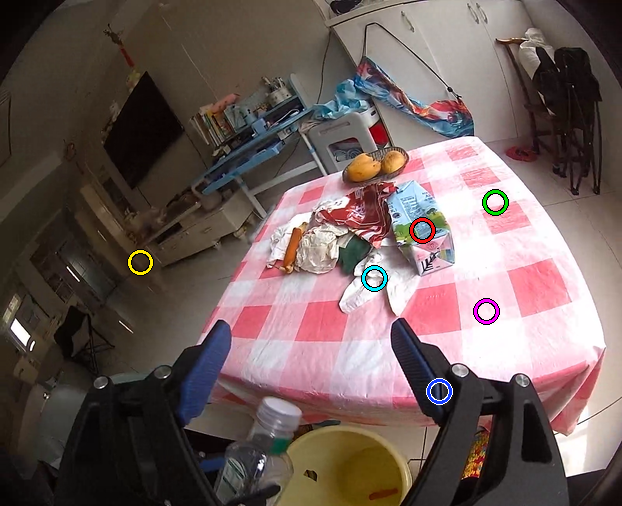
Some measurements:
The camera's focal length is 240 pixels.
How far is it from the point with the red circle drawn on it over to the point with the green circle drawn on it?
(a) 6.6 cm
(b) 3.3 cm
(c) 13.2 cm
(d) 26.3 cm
c
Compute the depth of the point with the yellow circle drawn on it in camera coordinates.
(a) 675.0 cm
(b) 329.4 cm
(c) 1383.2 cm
b
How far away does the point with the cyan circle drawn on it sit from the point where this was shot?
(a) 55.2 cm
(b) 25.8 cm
b
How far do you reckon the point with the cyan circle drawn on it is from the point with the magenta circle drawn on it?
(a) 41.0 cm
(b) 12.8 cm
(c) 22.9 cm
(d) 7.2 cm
b
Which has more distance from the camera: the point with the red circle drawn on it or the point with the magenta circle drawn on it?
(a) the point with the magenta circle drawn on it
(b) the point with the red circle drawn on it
b
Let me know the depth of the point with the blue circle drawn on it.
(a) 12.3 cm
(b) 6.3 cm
b
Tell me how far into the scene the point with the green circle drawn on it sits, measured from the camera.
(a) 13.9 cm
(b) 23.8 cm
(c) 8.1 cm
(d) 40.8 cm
b
